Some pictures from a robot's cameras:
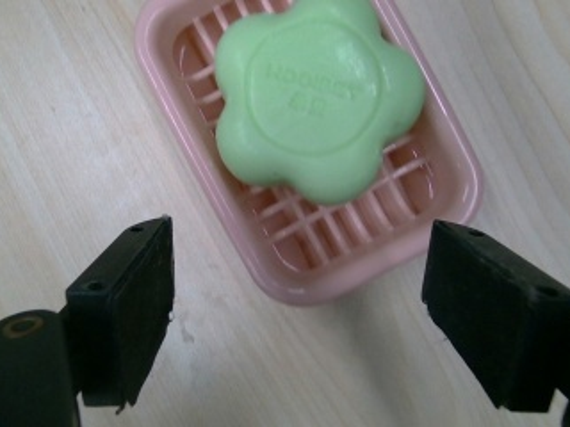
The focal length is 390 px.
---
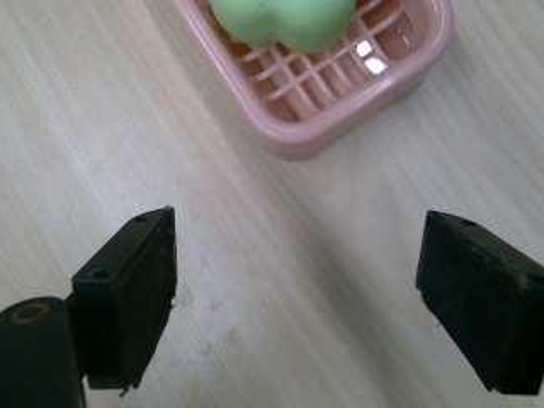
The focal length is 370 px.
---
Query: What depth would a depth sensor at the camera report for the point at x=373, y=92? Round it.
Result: About 0.14 m
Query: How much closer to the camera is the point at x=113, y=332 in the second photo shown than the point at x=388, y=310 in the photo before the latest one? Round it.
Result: 0.10 m
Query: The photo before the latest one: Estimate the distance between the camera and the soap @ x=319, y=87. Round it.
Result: About 0.11 m
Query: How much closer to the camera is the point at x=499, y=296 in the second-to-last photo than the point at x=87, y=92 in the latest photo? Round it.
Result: 0.11 m
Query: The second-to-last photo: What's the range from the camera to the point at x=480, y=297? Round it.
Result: About 0.08 m
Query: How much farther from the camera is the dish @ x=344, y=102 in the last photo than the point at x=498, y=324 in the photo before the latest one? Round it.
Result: 0.06 m
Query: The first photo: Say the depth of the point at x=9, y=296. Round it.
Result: About 0.17 m
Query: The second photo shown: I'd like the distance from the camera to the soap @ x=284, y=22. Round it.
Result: About 0.12 m
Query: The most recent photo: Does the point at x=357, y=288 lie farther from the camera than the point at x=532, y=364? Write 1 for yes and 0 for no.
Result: 1
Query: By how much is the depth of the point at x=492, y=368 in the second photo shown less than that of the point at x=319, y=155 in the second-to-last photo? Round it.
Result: 0.04 m
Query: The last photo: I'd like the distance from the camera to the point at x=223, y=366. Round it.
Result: About 0.17 m
